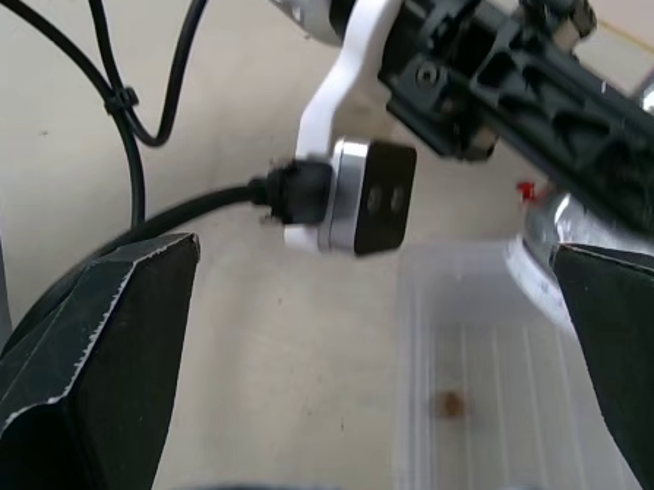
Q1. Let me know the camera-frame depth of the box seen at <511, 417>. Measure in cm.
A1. 22.9 centimeters

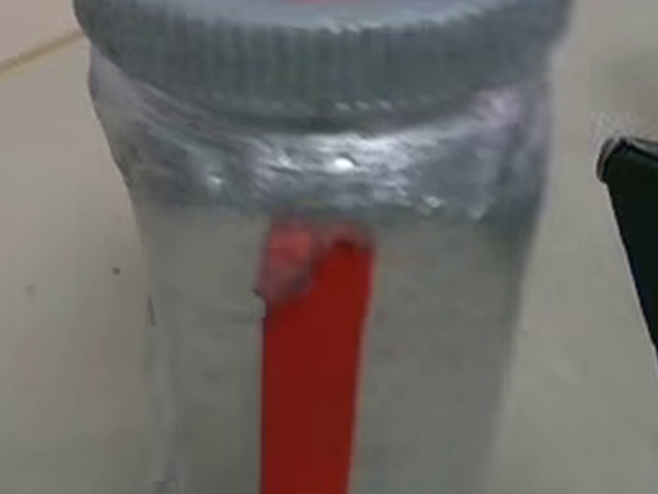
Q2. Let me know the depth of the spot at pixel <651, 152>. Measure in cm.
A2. 9.6 centimeters

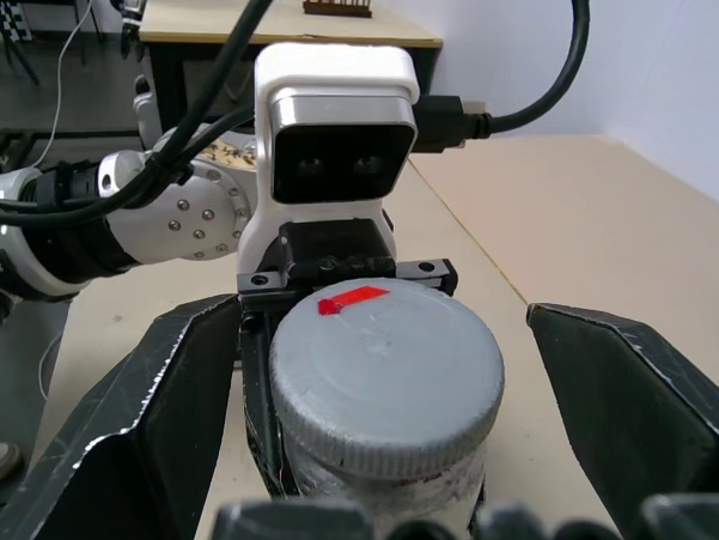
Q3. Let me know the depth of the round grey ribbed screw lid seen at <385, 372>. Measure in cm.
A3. 8.8 centimeters

